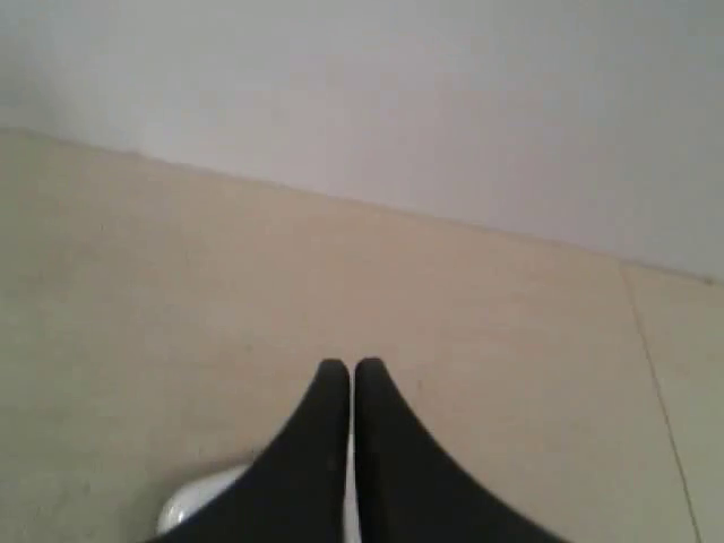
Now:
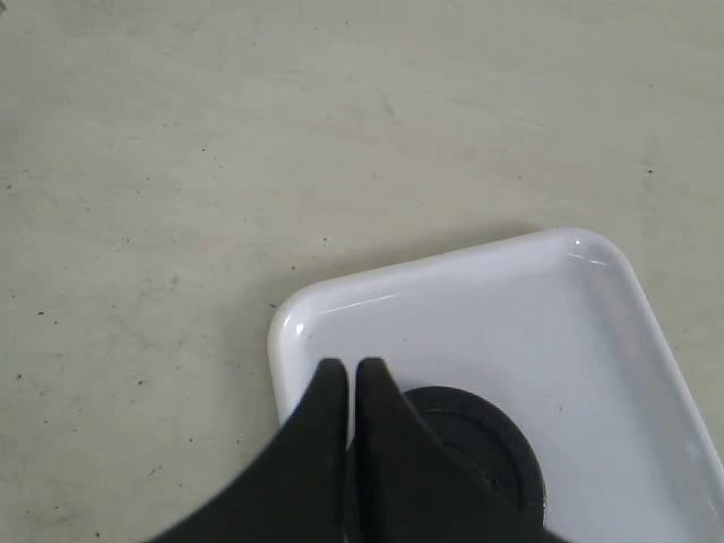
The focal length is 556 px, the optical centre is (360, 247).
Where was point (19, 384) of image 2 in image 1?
out of view
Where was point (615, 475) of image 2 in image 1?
out of view
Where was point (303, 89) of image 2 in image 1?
[186, 363]
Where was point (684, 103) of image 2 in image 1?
[436, 363]
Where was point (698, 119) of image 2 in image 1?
[445, 374]
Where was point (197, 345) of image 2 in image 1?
out of view
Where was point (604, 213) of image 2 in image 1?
hidden
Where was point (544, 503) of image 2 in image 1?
out of view
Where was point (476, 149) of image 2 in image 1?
hidden
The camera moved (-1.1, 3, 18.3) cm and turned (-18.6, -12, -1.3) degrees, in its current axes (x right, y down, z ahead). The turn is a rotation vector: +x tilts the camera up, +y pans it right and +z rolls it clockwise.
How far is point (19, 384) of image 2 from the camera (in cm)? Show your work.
In image 1: out of view, so can't triangulate
Depth: about 27.2 cm
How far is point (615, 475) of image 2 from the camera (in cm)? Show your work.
In image 1: out of view, so can't triangulate
Depth: about 26.5 cm
